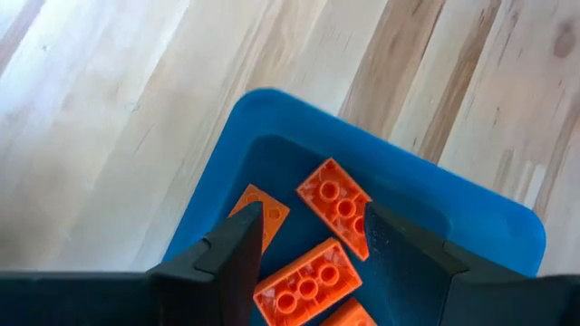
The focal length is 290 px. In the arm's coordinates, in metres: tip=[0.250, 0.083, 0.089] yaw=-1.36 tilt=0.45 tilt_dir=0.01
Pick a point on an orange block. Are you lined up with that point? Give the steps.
Orange block: at (331, 193)
Spot straight below the gripper: (293, 205)
Offset right in the image ≈ 0.024 m
Offset up in the image ≈ 0.009 m
Image right, in the arm's axes = (cos(yaw), sin(yaw)) = (cos(-1.36), sin(-1.36)) = (0.209, -0.978)
Image up, in the arm's axes = (-sin(yaw), cos(yaw)) = (0.978, 0.209)
Move = offset right × image right + offset up × image up = 0.024 × (0.209, -0.978) + 0.009 × (0.978, 0.209) = (0.014, -0.022) m
Goal = tip + move = (0.250, 0.083) + (0.014, -0.022) = (0.264, 0.061) m
Distance to move = √(0.014² + (-0.022)²) = 0.026 m
Lined up (within 0.02 m)? 0.026 ≥ 0.02, so no
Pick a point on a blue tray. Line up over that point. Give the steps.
Blue tray: at (281, 136)
Spot straight below the gripper: (293, 205)
Offset right in the image ≈ -0.009 m
Offset up in the image ≈ 0.049 m
Image right, in the arm's axes = (cos(yaw), sin(yaw)) = (cos(-1.36), sin(-1.36)) = (0.209, -0.978)
Image up, in the arm's axes = (-sin(yaw), cos(yaw)) = (0.978, 0.209)
Move = offset right × image right + offset up × image up = -0.009 × (0.209, -0.978) + 0.049 × (0.978, 0.209) = (0.046, 0.019) m
Goal = tip + move = (0.250, 0.083) + (0.046, 0.019) = (0.296, 0.102) m
Distance to move = √(0.046² + 0.019²) = 0.050 m
Lined up before moving (within 0.02 m)? 0.050 ≥ 0.02, so no
